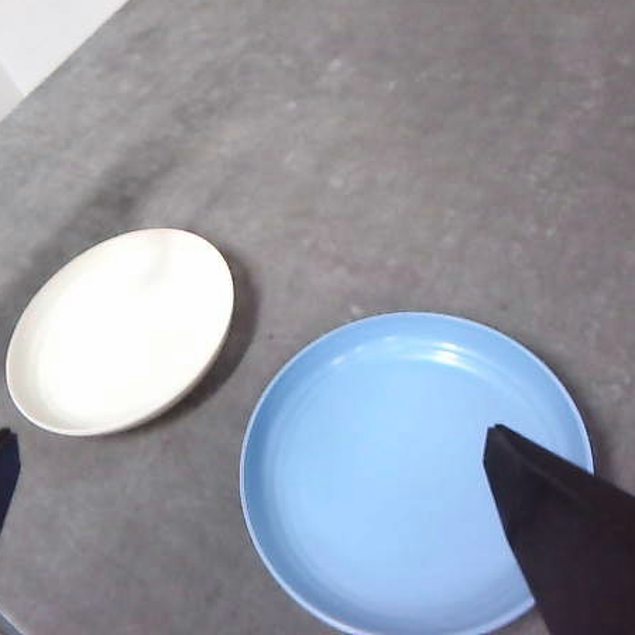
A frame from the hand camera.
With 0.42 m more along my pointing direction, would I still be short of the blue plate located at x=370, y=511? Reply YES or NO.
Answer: NO.
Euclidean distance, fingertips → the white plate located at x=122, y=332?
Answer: About 0.430 m.
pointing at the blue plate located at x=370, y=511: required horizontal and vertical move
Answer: About 0.070 m right and 0.183 m down.
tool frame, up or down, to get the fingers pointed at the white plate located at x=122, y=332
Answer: Move down.
